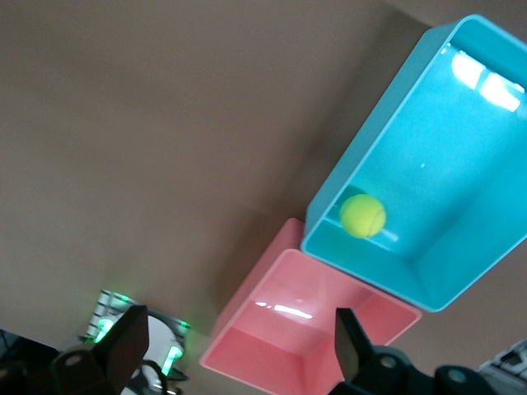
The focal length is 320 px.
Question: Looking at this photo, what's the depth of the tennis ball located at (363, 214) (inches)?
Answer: 17.5 in or so.

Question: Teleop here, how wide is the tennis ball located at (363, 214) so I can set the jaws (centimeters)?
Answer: 6.7 cm wide.

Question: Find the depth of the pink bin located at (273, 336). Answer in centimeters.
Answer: That's 58.8 cm.

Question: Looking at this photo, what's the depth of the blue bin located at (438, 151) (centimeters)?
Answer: Roughly 44.9 cm from the viewpoint.

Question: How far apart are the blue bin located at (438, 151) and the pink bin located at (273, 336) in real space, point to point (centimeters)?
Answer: My estimate is 42.0 cm.

